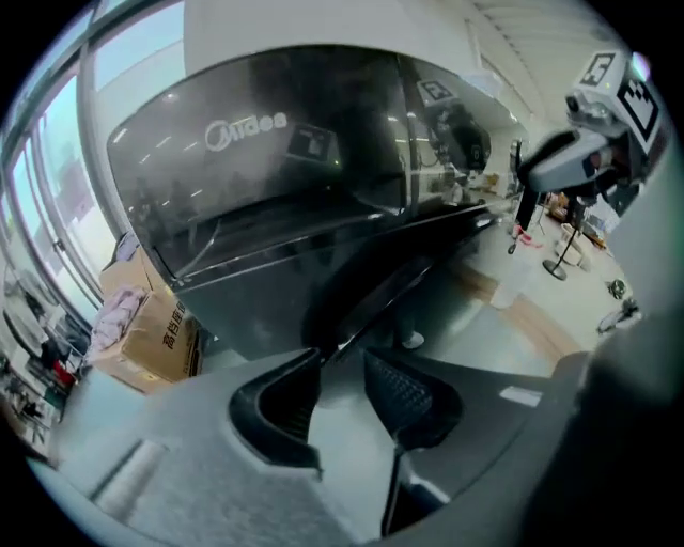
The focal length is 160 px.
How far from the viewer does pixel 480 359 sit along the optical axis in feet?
1.891

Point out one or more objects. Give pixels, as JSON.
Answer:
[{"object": "round door", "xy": [257, 182]}]

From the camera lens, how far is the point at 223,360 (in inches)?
28.19

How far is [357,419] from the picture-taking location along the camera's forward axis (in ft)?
1.628

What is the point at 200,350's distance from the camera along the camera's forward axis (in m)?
0.719

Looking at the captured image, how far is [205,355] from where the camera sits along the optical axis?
72.7 cm
